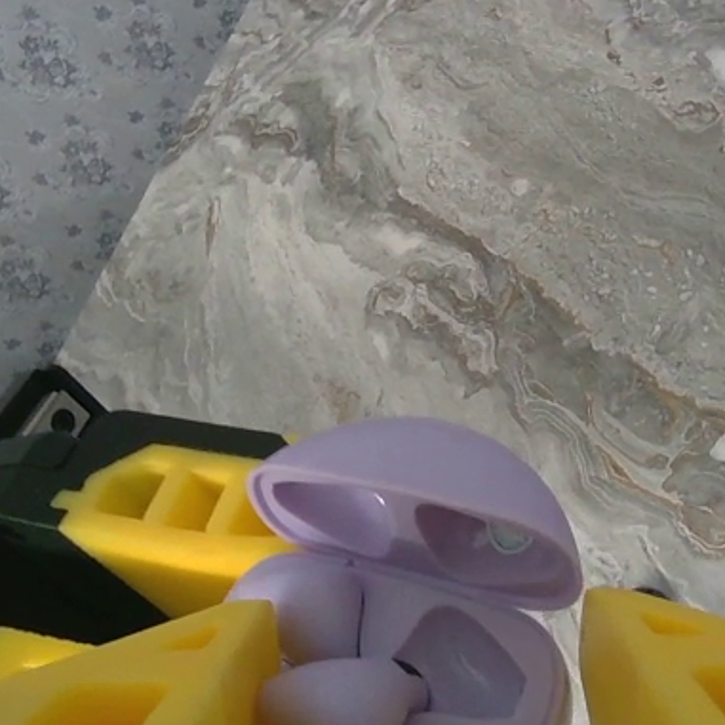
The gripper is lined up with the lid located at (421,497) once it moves 0.001 m left and 0.016 m up.
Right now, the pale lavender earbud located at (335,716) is 0.017 m from the gripper tips.
